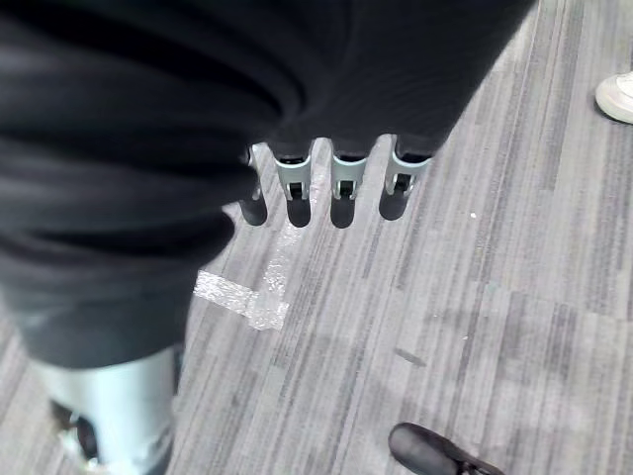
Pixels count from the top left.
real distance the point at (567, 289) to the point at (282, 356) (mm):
502
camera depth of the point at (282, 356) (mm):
576
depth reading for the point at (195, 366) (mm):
614
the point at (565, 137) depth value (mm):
580
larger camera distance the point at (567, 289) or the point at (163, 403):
point at (567, 289)
